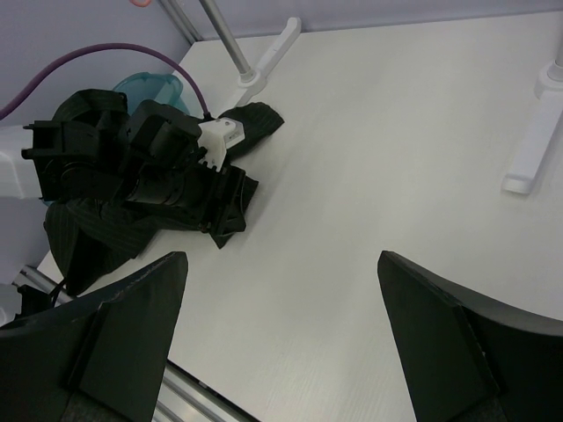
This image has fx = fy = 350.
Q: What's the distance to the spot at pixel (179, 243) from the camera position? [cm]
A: roughly 60.7 cm
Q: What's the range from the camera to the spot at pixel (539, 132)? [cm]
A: roughly 42.3 cm
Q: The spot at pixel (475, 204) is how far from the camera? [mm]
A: roughly 432 mm
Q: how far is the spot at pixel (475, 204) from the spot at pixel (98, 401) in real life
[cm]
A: roughly 45.6 cm
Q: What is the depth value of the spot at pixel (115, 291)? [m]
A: roughly 0.099 m
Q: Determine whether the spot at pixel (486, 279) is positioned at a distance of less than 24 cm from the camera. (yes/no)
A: no
